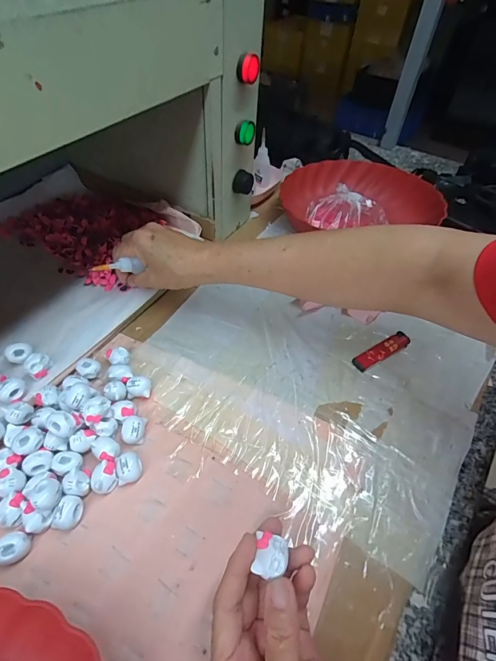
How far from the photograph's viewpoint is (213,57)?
0.383 m

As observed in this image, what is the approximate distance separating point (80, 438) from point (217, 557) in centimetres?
15.5

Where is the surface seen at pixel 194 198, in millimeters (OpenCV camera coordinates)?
(-75, -183, 510)

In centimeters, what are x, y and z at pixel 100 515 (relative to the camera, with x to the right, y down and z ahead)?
(-12.5, 15.7, 29.0)

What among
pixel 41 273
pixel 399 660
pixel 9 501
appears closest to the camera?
pixel 399 660

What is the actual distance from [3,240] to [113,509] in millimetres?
433

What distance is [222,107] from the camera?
1.413ft

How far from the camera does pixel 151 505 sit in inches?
11.72

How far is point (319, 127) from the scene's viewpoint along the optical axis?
2.536 feet

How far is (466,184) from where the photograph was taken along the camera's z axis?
646mm

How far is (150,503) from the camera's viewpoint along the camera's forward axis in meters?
0.298

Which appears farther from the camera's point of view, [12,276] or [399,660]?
[12,276]

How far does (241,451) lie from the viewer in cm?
33.2

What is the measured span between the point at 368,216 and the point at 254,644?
0.516 m

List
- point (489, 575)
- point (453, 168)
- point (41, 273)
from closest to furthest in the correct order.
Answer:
point (489, 575)
point (41, 273)
point (453, 168)

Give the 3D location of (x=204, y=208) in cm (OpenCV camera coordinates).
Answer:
(-6.1, -17.0, 50.8)

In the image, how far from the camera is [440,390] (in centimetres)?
39.9

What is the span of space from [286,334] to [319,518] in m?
0.207

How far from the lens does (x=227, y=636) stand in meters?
0.205

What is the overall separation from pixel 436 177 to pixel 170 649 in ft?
2.459

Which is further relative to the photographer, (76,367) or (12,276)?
(12,276)

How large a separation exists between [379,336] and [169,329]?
25.5 centimetres

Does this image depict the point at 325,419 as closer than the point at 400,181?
Yes
